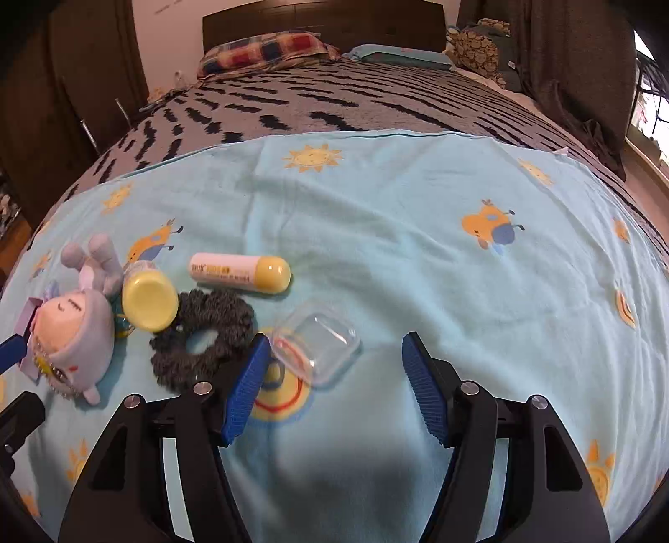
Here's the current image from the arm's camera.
camera to the surface at (384, 192) distance pls
In centimeters, please. Return JSON.

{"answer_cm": 19.7}

Between the surface at (292, 472) and the surface at (166, 315), which is nearer the lens? Return JSON.

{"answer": "surface at (292, 472)"}

Is the distance from the camera to the surface at (249, 70) greater than the distance to the surface at (370, 427)? Return JSON.

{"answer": true}

Which is closer to where the photo was taken from, the surface at (454, 128) or the surface at (524, 124)? Return JSON.

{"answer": "surface at (454, 128)"}

Distance between the surface at (249, 70) and the surface at (370, 427) please
In centimeters, please. Return JSON.

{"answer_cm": 133.4}

